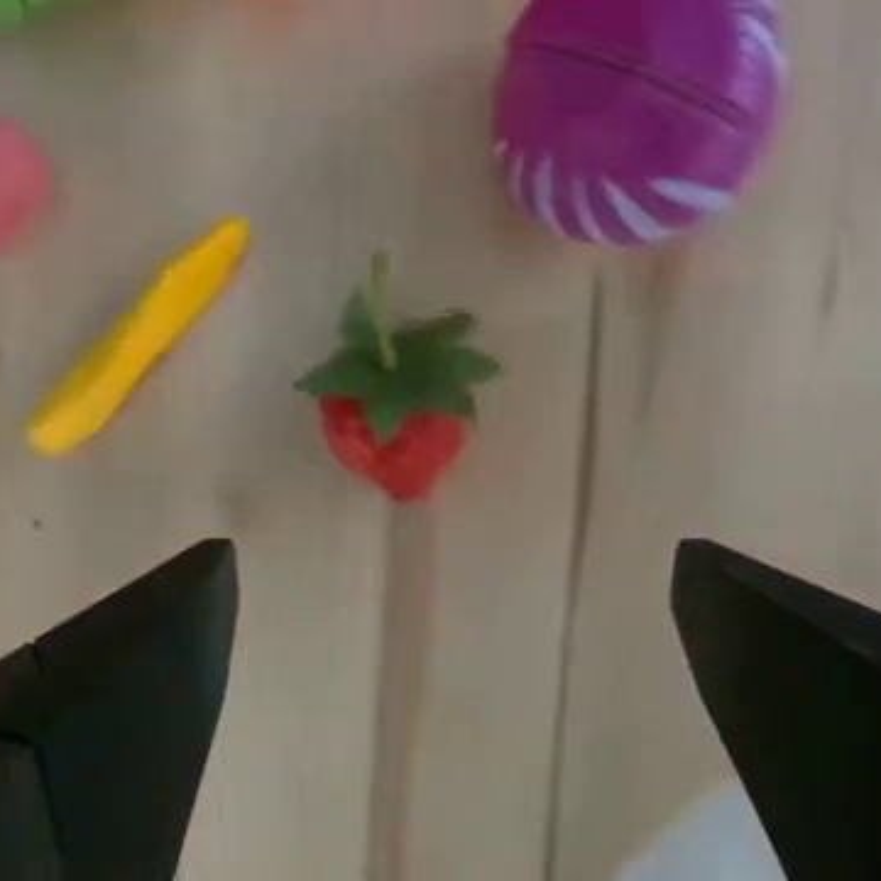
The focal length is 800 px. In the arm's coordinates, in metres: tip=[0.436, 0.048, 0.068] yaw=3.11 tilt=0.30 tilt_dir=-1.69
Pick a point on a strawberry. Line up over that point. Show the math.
Strawberry: pixel (392, 382)
Where the gripper would land: (441, 502)
Error right in the image: about -0.011 m
Error up in the image: about 0.028 m
Image right, in the arm's axes = (cos(yaw), sin(yaw)) = (cos(3.11), sin(3.11)) = (-1.000, 0.032)
Image up, in the arm's axes = (-sin(yaw), cos(yaw)) = (-0.032, -1.000)
Move = error right * image right + error up * image up = -0.011 * (-1.000, 0.032) + 0.028 * (-0.032, -1.000) = (0.010, -0.028) m
Goal = tip + move = (0.436, 0.048) + (0.010, -0.028) = (0.446, 0.020) m
Length of the move = sqrt(0.010^2 + (-0.028)^2) = 0.030 m
Lined up already (within 0.02 m)? 0.030 >= 0.02, so no
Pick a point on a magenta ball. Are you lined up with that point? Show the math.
Magenta ball: pixel (642, 81)
Where the gripper would land: (441, 502)
Error right in the image: about 0.031 m
Error up in the image: about 0.079 m
Image right, in the arm's axes = (cos(yaw), sin(yaw)) = (cos(3.11), sin(3.11)) = (-1.000, 0.032)
Image up, in the arm's axes = (-sin(yaw), cos(yaw)) = (-0.032, -1.000)
Move = error right * image right + error up * image up = 0.031 * (-1.000, 0.032) + 0.079 * (-0.032, -1.000) = (-0.034, -0.078) m
Goal = tip + move = (0.436, 0.048) + (-0.034, -0.078) = (0.402, -0.030) m
Length of the move = sqrt((-0.034)^2 + (-0.078)^2) = 0.085 m
Lined up (within 0.02 m)? 0.085 >= 0.02, so no
